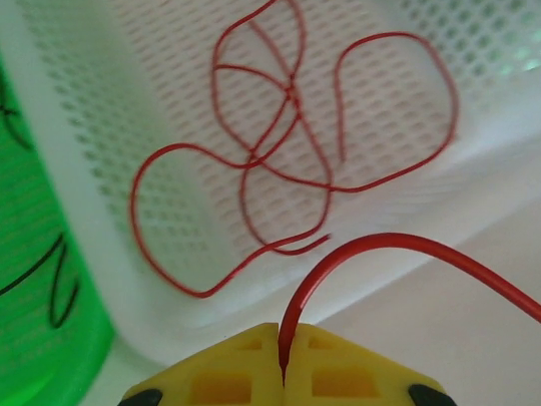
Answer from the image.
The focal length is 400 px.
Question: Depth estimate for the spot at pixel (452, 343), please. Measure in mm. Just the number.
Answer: 240

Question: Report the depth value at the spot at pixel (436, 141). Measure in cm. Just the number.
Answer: 26.4

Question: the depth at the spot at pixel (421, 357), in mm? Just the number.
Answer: 241

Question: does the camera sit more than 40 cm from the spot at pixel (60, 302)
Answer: No.

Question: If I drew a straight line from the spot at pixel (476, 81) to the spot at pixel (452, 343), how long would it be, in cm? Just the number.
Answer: 16.7

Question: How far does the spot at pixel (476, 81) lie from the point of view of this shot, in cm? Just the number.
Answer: 25.0

